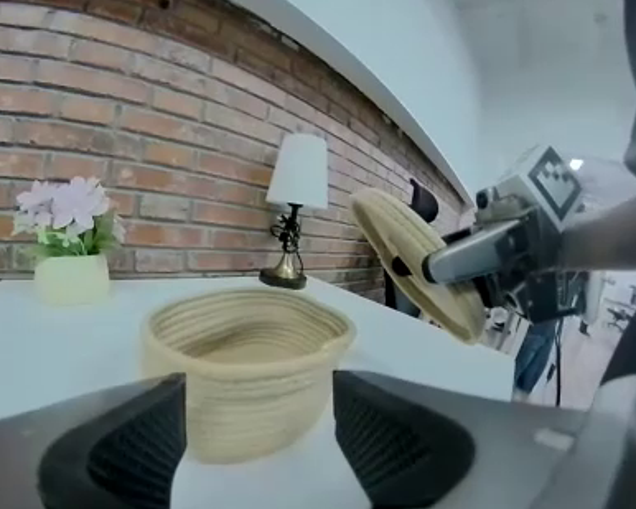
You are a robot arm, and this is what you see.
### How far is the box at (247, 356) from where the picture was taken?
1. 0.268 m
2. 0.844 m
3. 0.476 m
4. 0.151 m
1

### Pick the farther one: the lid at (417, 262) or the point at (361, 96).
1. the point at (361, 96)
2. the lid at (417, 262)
1

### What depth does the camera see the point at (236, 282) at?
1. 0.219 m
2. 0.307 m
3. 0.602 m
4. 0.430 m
3

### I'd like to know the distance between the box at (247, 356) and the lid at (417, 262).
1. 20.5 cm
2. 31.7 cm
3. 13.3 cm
1

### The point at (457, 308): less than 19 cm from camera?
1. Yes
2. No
2

